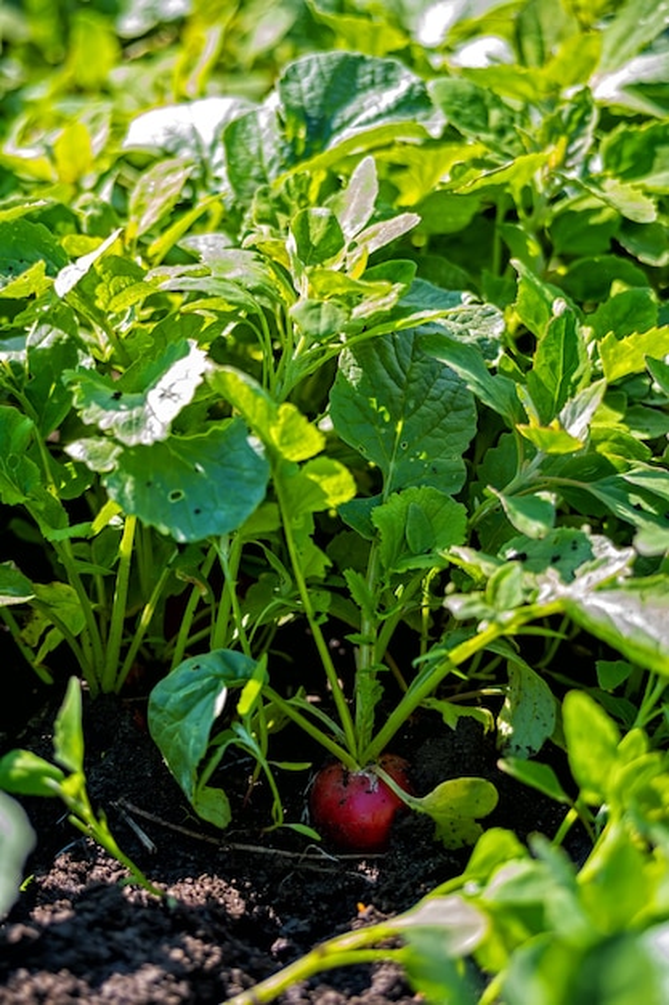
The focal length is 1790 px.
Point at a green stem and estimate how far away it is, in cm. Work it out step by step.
Pixel: (316, 626)
Edges: (275, 476), (358, 764)
Apparent size = √((358 - 275)² + (764 - 476)²) = 300 px
True size ≈ 8.6 cm
Depth = focal length × true size / apparent size = 1790 × 8.6 / 300 = 51.3 cm
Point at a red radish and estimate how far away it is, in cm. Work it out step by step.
Pixel: (358, 803)
Edges: (318, 829), (408, 771)
Apparent size = √((408 - 318)² + (829 - 771)²) = 107 px
True size ≈ 3.1 cm
Depth = focal length × true size / apparent size = 1790 × 3.1 / 107 = 51.9 cm
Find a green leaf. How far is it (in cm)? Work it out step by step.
Pixel: (196, 720)
Edges: (191, 803), (204, 654)
Apparent size = √((204 - 191)² + (803 - 654)²) = 150 px
True size ≈ 4.0 cm
Depth = focal length × true size / apparent size = 1790 × 4.0 / 150 = 47.7 cm
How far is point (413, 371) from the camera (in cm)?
53.9
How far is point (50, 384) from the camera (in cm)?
54.4
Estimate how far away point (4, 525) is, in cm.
62.8
